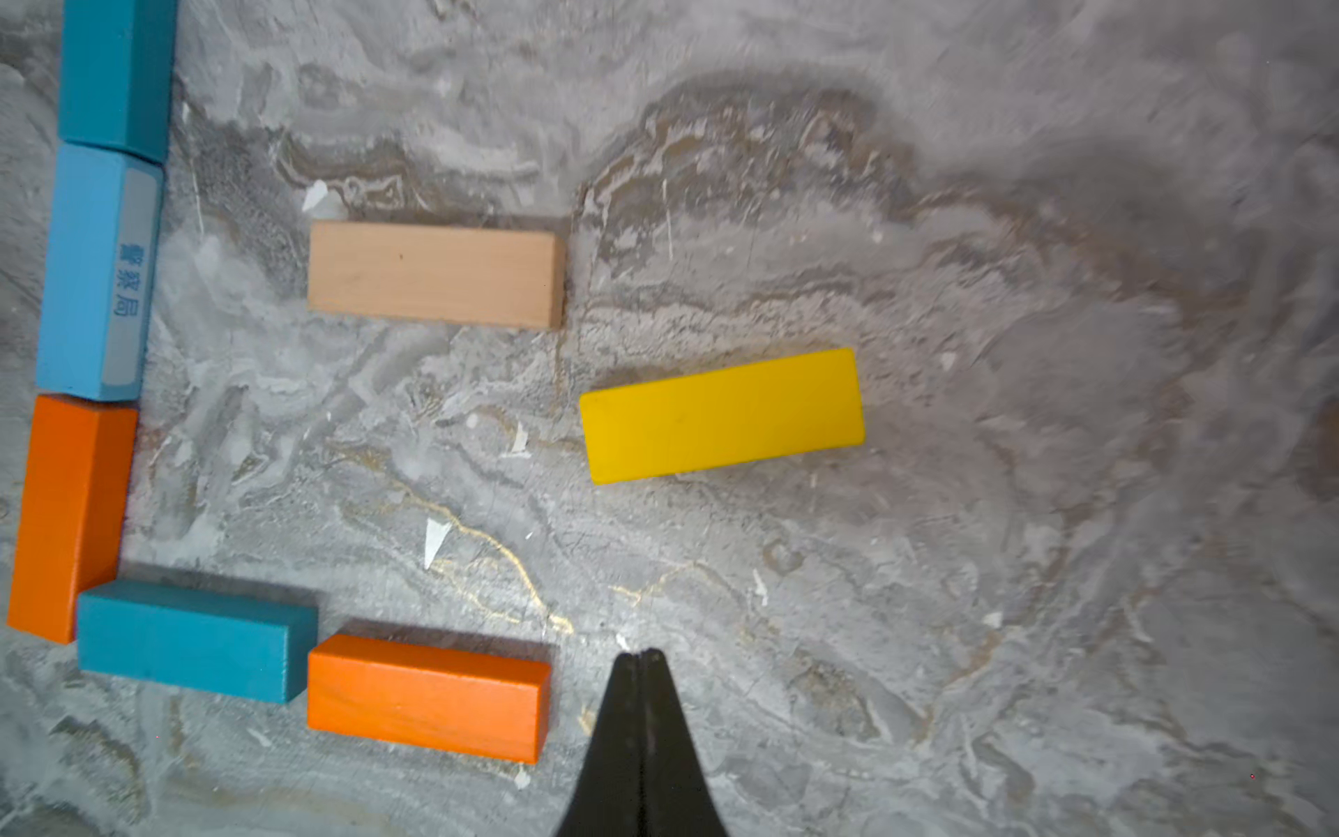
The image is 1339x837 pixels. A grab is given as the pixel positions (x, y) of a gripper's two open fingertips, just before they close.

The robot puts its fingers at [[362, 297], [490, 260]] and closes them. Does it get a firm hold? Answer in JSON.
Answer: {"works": false, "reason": "too_narrow"}

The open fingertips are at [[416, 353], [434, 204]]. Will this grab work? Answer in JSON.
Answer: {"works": true}

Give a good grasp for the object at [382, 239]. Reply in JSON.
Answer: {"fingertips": [[441, 356], [448, 204]]}

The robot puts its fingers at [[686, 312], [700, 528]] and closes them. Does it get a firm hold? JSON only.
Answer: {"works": true}

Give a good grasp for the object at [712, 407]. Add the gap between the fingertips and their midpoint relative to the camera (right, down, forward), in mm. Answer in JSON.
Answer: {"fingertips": [[706, 339], [728, 494]], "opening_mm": 52, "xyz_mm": [27, 1, 168]}

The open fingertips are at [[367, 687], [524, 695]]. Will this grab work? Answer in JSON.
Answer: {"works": false, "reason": "too_narrow"}

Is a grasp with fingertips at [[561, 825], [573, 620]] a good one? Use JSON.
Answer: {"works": false, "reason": "slips"}

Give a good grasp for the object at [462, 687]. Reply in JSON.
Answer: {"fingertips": [[432, 757], [441, 621]]}

